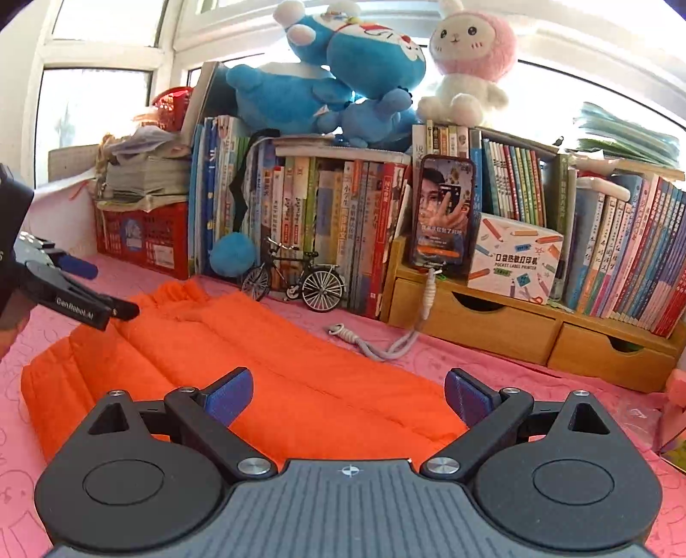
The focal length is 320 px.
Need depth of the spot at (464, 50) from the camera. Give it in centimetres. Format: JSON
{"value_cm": 34.8}

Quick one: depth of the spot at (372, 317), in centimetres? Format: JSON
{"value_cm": 46.1}

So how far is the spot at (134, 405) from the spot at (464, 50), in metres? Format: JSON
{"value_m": 0.534}

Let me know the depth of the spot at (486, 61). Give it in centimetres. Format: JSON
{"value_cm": 34.3}

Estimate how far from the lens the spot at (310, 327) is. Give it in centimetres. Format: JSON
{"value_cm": 43.6}

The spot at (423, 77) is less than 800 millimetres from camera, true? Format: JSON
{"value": true}

